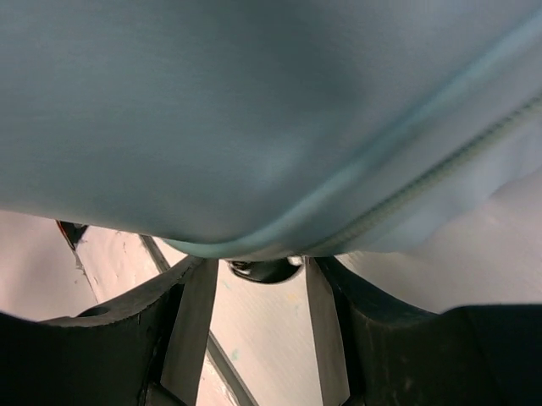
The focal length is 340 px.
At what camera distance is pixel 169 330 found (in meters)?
0.084

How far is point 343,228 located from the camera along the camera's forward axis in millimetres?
105

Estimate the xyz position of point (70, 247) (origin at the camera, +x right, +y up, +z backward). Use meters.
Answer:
(-0.241, -0.050, -0.408)

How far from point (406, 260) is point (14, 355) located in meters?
0.183

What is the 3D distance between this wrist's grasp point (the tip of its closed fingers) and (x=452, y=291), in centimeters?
10.6

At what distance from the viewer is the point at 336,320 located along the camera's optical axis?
0.082 meters

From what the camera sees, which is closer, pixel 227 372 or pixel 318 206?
pixel 318 206

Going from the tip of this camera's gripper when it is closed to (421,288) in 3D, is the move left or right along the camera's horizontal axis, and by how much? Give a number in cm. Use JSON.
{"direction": "right", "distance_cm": 8.8}

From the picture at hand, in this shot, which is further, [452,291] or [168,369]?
[452,291]

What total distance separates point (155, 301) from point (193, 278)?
0.023 metres

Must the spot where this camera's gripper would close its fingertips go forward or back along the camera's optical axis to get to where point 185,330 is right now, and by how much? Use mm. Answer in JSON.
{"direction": "back", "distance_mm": 51}

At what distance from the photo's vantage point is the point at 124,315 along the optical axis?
0.073 m

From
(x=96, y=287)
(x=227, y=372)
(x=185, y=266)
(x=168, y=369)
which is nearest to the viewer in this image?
(x=168, y=369)

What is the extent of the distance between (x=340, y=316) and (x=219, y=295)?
0.626 feet

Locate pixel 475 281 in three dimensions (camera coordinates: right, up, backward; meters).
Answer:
(0.104, -0.038, -0.167)

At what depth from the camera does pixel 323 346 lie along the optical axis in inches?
4.07

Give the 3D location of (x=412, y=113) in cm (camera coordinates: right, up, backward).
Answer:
(3.4, 2.2, -7.8)

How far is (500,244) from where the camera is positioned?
0.164 meters

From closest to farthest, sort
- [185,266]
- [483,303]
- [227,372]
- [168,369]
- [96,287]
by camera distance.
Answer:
[168,369] < [185,266] < [483,303] < [227,372] < [96,287]

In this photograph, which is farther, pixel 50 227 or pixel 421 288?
pixel 50 227

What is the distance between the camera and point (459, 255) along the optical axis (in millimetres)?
173

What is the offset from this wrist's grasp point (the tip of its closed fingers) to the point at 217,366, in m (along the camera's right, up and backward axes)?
(-0.032, -0.098, -0.095)

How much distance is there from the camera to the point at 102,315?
0.073 m

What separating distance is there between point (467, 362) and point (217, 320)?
0.781ft

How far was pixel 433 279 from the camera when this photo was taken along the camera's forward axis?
17.7 centimetres

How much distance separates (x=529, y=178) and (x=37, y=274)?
0.528m
